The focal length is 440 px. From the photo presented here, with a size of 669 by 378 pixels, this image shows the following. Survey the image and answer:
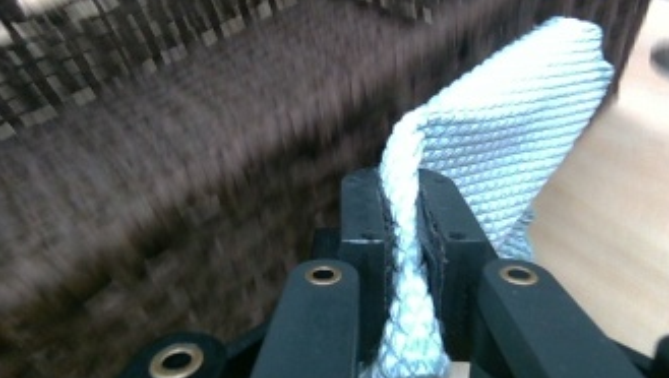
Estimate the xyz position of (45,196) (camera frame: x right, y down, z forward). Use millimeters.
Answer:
(-160, 4, 252)

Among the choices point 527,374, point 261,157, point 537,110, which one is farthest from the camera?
point 537,110

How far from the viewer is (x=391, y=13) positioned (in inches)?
13.11

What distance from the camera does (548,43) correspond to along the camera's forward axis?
14.8 cm

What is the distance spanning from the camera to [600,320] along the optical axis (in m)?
0.178

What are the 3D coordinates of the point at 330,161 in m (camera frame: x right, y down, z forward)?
(-0.001, -0.008, 0.126)

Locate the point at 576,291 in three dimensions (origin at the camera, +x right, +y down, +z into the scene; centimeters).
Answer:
(10.5, 4.4, 18.7)

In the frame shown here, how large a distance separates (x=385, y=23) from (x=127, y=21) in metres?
0.183

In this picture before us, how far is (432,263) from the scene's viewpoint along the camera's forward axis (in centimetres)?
8.4

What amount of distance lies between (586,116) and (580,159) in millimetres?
87

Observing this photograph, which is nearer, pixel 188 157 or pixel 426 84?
pixel 426 84

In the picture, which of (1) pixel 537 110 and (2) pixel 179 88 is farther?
(2) pixel 179 88

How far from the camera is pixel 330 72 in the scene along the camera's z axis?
0.291m

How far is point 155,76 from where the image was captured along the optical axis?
0.323 m

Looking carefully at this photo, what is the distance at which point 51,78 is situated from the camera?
0.983 ft

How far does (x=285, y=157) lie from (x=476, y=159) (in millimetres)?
62

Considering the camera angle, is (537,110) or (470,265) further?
(537,110)

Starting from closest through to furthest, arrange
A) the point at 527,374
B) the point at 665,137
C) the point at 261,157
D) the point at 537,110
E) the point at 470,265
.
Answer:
the point at 527,374, the point at 470,265, the point at 261,157, the point at 537,110, the point at 665,137

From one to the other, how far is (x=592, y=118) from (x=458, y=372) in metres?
0.173

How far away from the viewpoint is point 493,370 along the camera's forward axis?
0.070 meters

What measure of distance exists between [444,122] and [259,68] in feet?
0.702

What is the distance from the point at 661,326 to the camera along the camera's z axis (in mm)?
174

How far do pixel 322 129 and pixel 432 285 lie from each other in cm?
5.7
